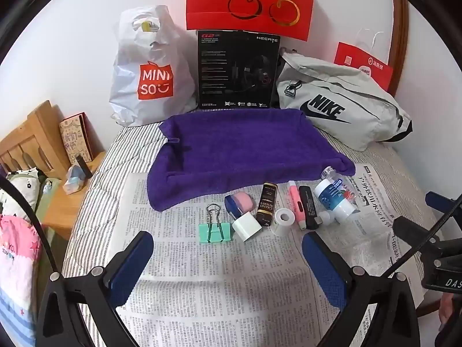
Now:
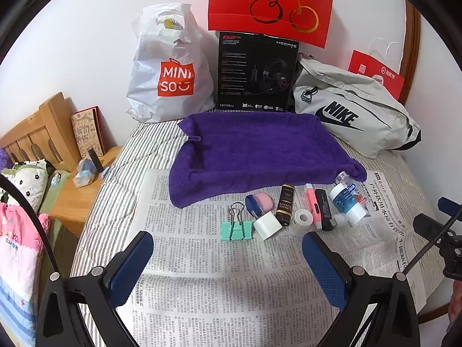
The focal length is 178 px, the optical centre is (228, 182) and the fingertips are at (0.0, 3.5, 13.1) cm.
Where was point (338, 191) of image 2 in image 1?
[323, 187]
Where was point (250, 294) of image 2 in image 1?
[229, 297]
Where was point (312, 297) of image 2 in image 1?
[296, 300]
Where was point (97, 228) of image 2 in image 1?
[83, 235]
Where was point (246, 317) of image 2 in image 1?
[225, 321]
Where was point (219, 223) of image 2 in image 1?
[198, 225]
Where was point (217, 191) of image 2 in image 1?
[196, 192]
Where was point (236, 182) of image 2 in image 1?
[215, 183]
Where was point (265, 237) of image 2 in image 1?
[245, 239]
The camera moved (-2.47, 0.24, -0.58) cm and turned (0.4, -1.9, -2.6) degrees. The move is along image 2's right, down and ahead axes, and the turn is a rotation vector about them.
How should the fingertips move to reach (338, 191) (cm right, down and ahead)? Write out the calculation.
Match in image 1: (323, 187)
Lens distortion: too large to triangulate
Estimated depth ~ 26.2 cm
Right of the camera ~ 18.7 cm
Down from the camera ~ 1.5 cm
From the fingertips = (right, down, depth) - fingertips = (18.7, 1.5, 26.2) - (0.0, 3.5, 13.1) = (18.7, -2.0, 13.1) cm
Would closing now pinch that exact spot? no
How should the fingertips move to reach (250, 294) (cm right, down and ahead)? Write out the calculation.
Match in image 1: (229, 297)
Lens distortion: too large to triangulate
Estimated depth ~ 17.2 cm
Right of the camera ~ 2.5 cm
Down from the camera ~ 12.7 cm
From the fingertips = (right, down, depth) - fingertips = (2.5, 12.7, 17.2) - (0.0, 3.5, 13.1) = (2.5, 9.2, 4.1) cm
Would closing now pinch that exact spot? no
